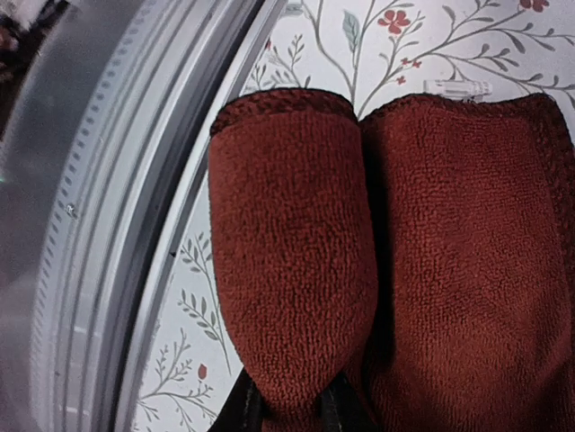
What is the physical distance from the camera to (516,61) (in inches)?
3.74

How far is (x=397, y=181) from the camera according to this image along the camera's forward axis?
80mm

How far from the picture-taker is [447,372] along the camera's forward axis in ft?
0.23

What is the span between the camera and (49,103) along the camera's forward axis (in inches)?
11.27

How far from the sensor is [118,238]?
175 millimetres

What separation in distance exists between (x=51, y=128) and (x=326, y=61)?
31.3 centimetres

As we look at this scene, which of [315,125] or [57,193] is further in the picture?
[57,193]

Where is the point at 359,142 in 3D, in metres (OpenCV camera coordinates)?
(0.019, -0.019, 0.081)

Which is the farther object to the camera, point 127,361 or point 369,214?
point 127,361

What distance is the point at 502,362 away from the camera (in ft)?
0.22

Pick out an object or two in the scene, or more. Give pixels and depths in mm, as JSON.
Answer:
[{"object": "dark red terry towel", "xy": [296, 234], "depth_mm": 68}, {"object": "grey metal rail", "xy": [118, 226], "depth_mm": 176}]

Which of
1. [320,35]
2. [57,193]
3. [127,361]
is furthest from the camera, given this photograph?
[57,193]

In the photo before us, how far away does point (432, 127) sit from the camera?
7.7 cm

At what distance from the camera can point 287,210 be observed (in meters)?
0.07

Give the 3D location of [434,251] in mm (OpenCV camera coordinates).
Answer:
(39, 10, 76)

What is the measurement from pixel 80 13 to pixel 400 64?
1.609ft

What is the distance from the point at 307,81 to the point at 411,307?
10.8 centimetres

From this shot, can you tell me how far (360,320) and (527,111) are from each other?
0.09 meters
